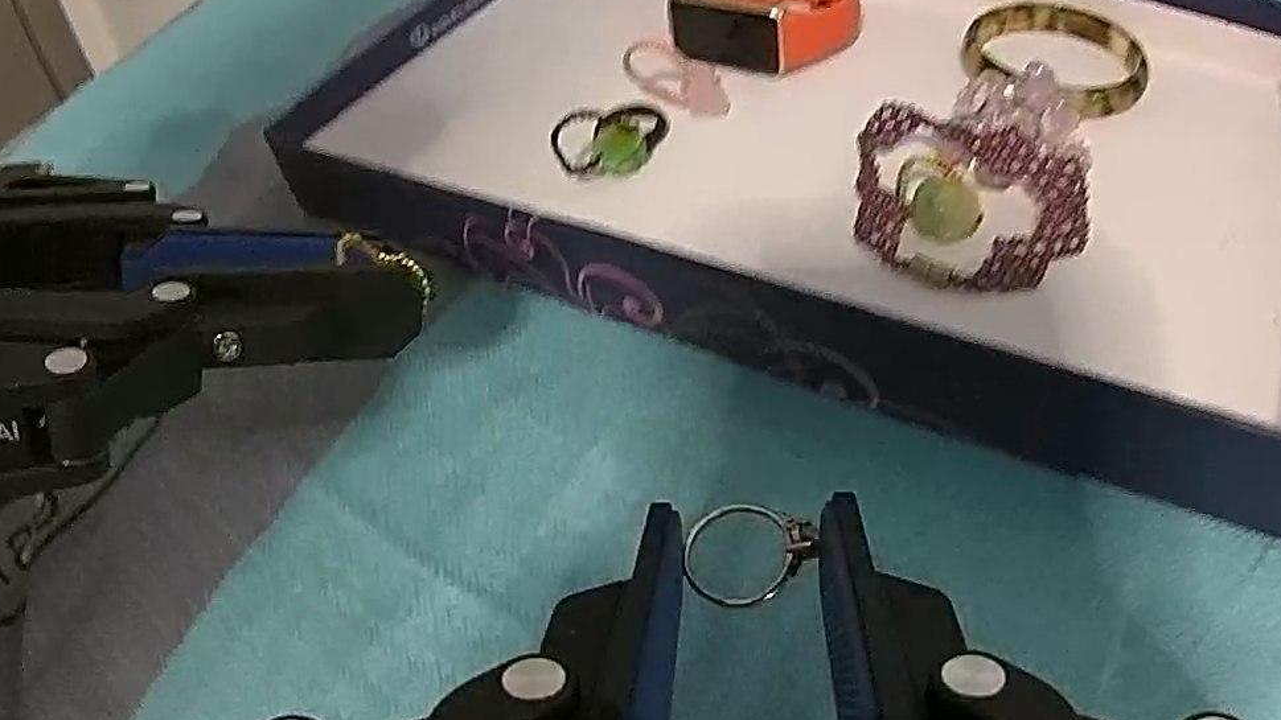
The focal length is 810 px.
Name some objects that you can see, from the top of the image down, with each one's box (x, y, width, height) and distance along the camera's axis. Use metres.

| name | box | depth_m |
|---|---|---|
| gold bangle bracelet | [961, 3, 189, 116] | 0.217 |
| pink hair tie | [623, 38, 107, 78] | 0.262 |
| purple beaded bracelet | [854, 102, 237, 191] | 0.197 |
| black green stone ring | [551, 104, 119, 74] | 0.220 |

